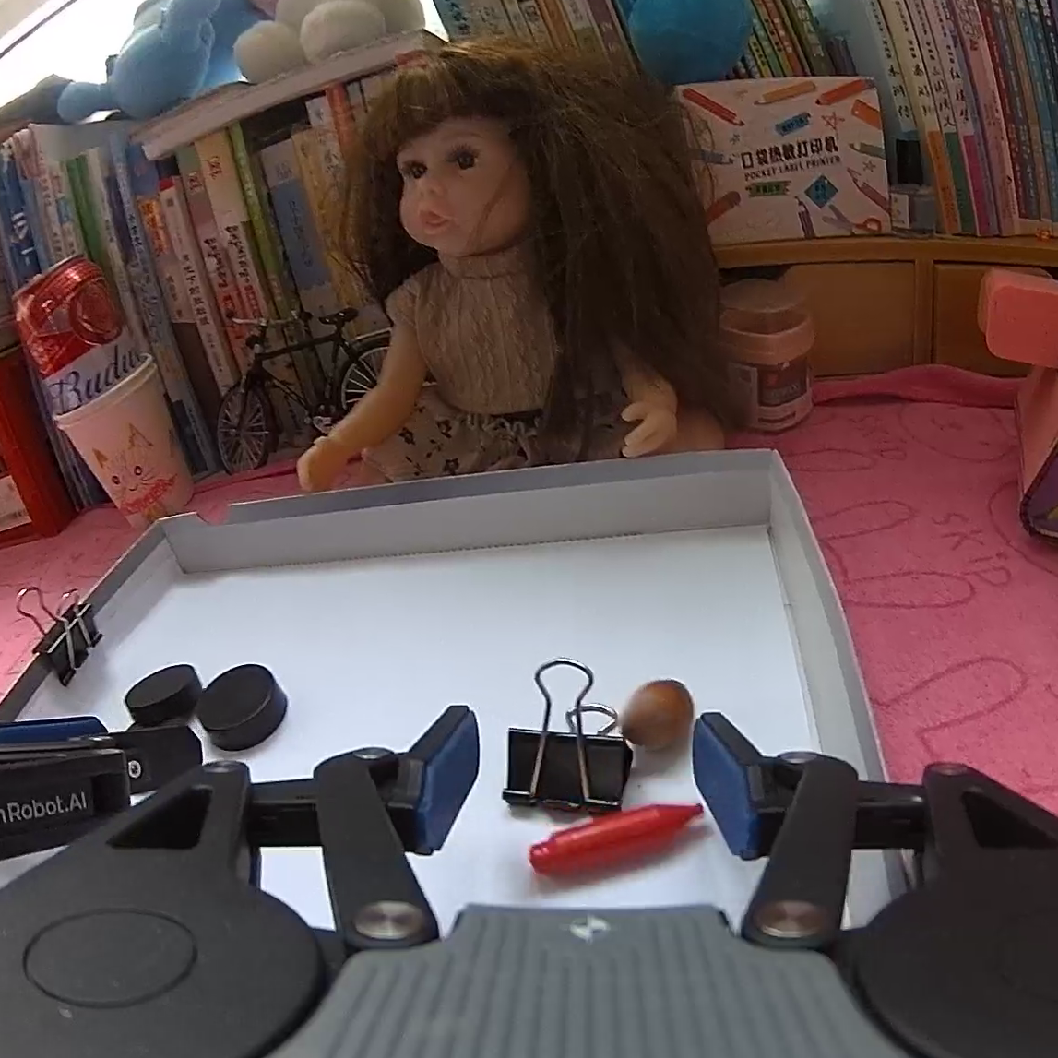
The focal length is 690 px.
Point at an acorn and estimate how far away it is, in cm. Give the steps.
Location: (659, 712)
Opposite edges: (656, 680), (656, 750)
Span in pixels = 750 - 680 = 70 px
Actual span: about 2.0 cm
Depth = focal length * actual span / span in pixels = 690 * 2.0 / 70 = 19.7 cm
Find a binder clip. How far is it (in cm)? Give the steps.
Location: (572, 770)
Opposite edges: (510, 728), (622, 739)
Span in pixels = sqrt((622 - 510)^2 + (739 - 728)^2) = 113 px
Actual span: about 3.2 cm
Depth = focal length * actual span / span in pixels = 690 * 3.2 / 113 = 19.5 cm
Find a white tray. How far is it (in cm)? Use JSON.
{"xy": [387, 604], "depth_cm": 27.5}
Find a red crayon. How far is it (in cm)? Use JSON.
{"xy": [602, 841], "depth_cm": 16.3}
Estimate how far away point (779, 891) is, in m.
0.061
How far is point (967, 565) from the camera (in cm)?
24.4
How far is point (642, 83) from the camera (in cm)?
27.1
